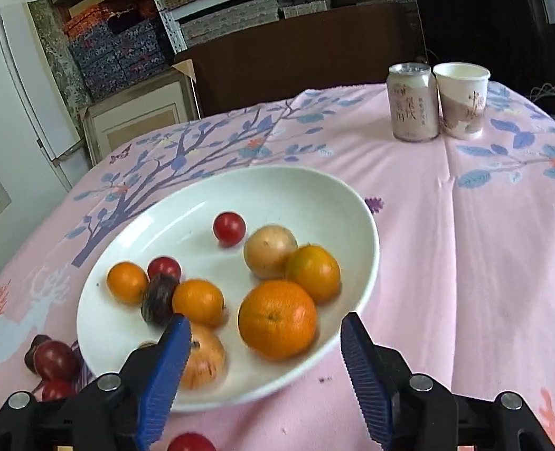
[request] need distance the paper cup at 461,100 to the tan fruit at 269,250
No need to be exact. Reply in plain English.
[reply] The paper cup at 461,100 and the tan fruit at 269,250 sit about 286 mm from each other.
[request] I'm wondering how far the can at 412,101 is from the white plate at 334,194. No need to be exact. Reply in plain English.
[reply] A string stretched from the white plate at 334,194 to the can at 412,101 would measure 175 mm.
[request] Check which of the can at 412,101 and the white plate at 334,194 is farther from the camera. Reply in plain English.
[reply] Of the pair the can at 412,101 and the white plate at 334,194, the one farther out is the can.
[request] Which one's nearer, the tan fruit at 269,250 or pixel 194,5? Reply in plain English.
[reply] Looking at the tan fruit at 269,250 and pixel 194,5, the camera sits closer to the tan fruit at 269,250.
